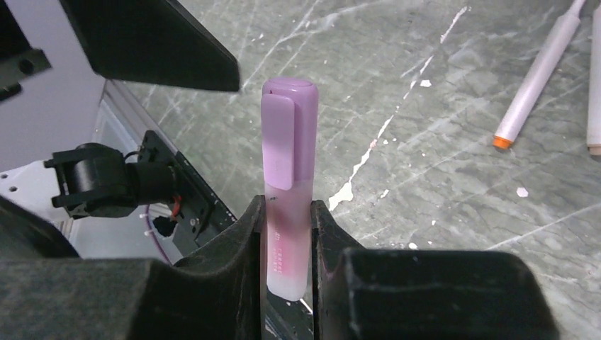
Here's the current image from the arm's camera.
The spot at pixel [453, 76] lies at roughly 0.247 meters from the camera.
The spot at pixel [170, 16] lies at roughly 0.115 meters from the camera.
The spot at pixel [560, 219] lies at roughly 0.211 meters from the camera.
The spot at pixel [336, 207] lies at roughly 0.315 meters from the camera.
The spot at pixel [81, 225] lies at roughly 0.716 meters from the camera.
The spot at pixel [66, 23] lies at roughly 0.499 meters from the camera.
